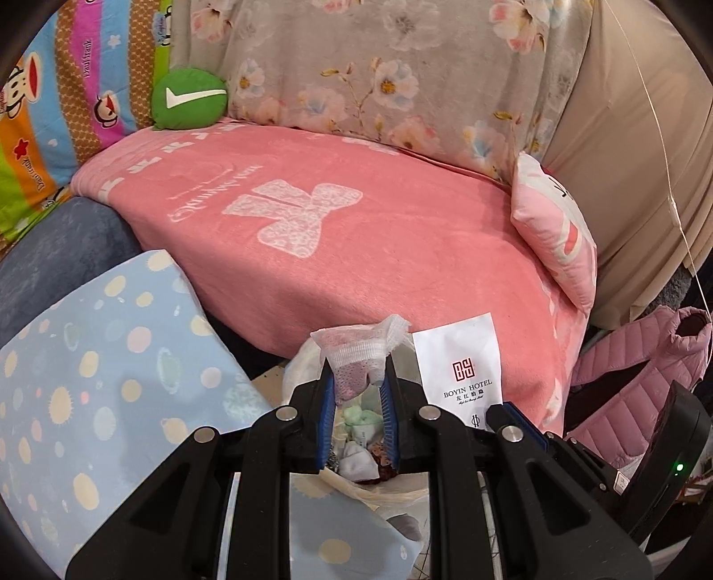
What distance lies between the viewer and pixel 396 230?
0.529 metres

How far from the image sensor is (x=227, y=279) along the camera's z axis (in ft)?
1.499

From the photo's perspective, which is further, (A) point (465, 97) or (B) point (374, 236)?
(A) point (465, 97)

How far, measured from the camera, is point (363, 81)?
71.1cm

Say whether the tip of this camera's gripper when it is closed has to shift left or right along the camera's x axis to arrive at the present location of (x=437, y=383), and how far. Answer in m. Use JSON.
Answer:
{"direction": "right", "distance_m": 0.063}

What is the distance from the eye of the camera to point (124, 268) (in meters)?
0.390

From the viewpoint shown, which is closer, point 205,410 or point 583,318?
point 205,410

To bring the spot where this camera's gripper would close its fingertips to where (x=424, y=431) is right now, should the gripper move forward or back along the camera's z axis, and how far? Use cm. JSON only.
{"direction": "back", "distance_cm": 5.7}

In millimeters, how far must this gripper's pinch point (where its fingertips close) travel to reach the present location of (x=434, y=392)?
101

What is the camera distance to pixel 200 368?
1.018 ft

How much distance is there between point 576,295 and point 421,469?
0.755m

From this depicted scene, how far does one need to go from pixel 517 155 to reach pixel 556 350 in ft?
2.027

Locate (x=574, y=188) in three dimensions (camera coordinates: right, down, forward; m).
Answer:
(0.719, -0.337, 0.652)

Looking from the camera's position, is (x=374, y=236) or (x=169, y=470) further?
(x=374, y=236)

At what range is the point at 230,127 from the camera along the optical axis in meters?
0.873

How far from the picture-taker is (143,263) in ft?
1.350

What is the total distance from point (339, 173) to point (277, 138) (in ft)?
1.158

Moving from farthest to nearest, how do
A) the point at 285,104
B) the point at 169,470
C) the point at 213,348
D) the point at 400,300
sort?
the point at 285,104, the point at 400,300, the point at 213,348, the point at 169,470

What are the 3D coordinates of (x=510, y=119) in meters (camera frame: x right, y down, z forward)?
(0.479, -0.529, 0.636)

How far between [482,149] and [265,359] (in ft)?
2.925

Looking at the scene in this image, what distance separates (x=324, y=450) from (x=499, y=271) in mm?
529

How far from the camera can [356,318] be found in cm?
40.6

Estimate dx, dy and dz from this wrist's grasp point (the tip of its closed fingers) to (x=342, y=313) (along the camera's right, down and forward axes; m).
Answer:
(-0.023, 0.001, 0.281)

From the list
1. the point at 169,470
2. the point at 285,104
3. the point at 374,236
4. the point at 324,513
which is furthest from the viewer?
the point at 285,104

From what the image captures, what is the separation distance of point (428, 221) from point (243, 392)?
1.597ft

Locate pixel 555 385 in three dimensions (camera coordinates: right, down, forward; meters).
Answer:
(0.350, 0.170, 0.372)

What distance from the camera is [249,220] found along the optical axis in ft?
1.527
